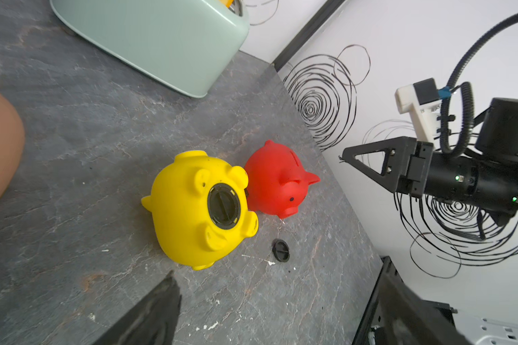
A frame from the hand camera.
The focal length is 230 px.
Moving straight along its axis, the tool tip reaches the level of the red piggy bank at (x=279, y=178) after 0.23 metres.
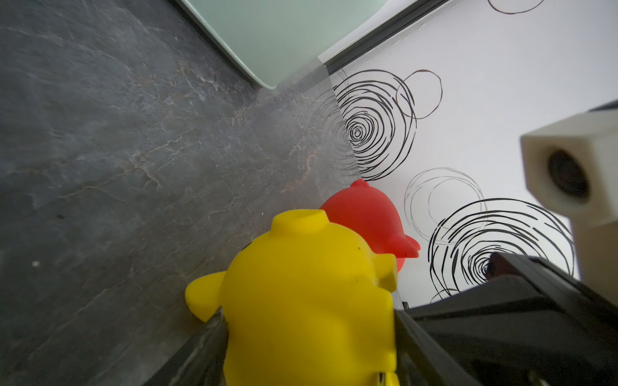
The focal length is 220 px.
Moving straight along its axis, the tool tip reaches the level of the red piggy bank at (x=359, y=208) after 0.14 metres.
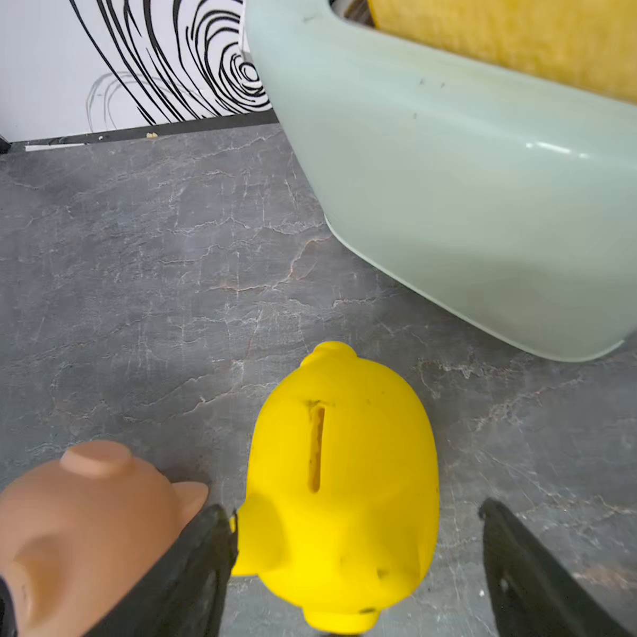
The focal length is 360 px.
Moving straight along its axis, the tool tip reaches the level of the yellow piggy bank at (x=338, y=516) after 0.03 metres.
